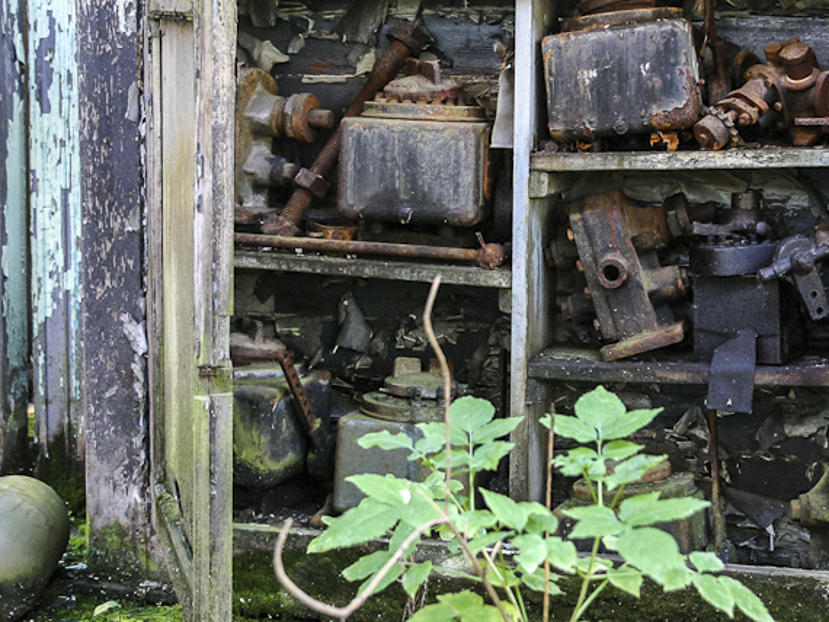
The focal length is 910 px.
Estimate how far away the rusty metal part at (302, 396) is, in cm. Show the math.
Edge pixels: (284, 350), (322, 449)
Actual span ≈ 33.5 cm
Apparent span = sqrt((322 - 284)^2 + (449 - 350)^2) = 106 px
Depth = focal length * actual span / apparent span = 910 * 33.5 / 106 = 287.6 cm
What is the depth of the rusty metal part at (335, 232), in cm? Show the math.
Edge pixels: (308, 229), (357, 233)
Actual span ≈ 16.1 cm
Apparent span = sqrt((357 - 308)^2 + (233 - 229)^2) = 49 px
Depth = focal length * actual span / apparent span = 910 * 16.1 / 49 = 299.0 cm
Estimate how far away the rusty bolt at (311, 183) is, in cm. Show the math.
Edge pixels: (297, 173), (327, 191)
Actual span ≈ 11.7 cm
Apparent span = sqrt((327 - 297)^2 + (191 - 173)^2) = 35 px
Depth = focal length * actual span / apparent span = 910 * 11.7 / 35 = 304.2 cm
